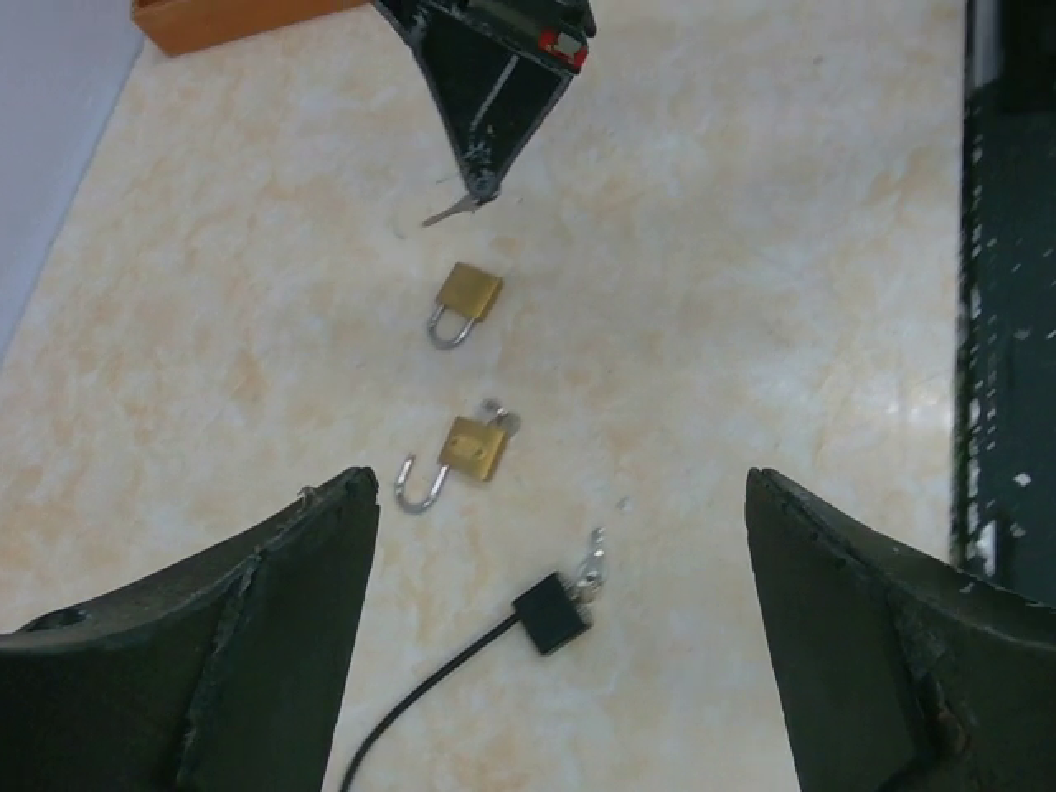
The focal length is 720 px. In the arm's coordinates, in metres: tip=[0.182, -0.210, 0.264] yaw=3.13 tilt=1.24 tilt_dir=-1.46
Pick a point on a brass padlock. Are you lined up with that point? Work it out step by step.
Brass padlock: at (467, 296)
Going straight down, the gripper lands at: (723, 591)
Error right in the picture ≈ -0.146 m
Error up in the picture ≈ 0.188 m
Picture right, in the arm's axes = (cos(yaw), sin(yaw)) = (cos(3.13), sin(3.13)) = (-1.000, 0.012)
Picture up, in the arm's axes = (-sin(yaw), cos(yaw)) = (-0.012, -1.000)
Move = error right · picture right + error up · picture up = -0.146 · (-1.000, 0.012) + 0.188 · (-0.012, -1.000) = (0.144, -0.190) m
New position = tip + move = (0.182, -0.210) + (0.144, -0.190) = (0.326, -0.400) m
Distance to move = √(0.144² + (-0.190)²) = 0.238 m
Lined up (within 0.02 m)? 0.238 ≥ 0.02, so no
